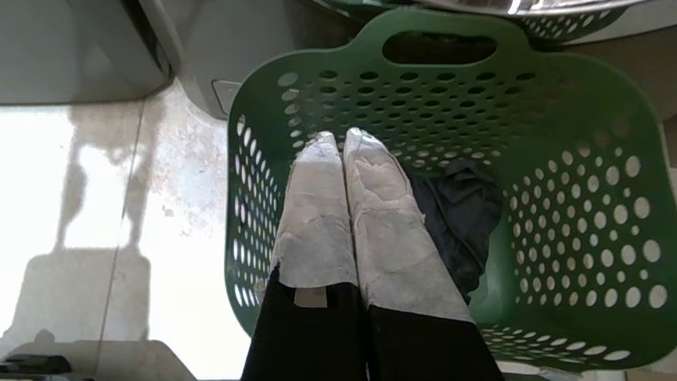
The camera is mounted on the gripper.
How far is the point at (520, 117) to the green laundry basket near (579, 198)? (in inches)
4.2 in

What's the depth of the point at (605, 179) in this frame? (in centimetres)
53.6 cm

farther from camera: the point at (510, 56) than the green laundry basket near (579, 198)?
no

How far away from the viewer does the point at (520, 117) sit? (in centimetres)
58.0 cm

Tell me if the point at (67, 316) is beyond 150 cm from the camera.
no

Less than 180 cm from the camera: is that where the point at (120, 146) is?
yes

